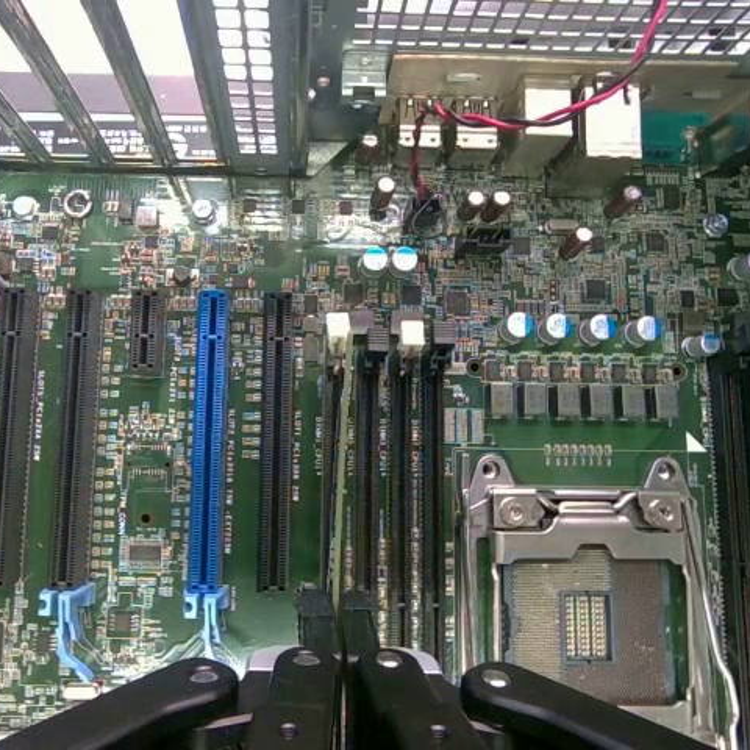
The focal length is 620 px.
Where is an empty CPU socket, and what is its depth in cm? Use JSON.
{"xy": [586, 600], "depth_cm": 18.5}
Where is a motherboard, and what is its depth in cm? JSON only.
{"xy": [166, 627], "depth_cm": 18.5}
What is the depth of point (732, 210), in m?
0.205
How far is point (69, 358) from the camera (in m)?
0.194
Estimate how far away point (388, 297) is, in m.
0.199
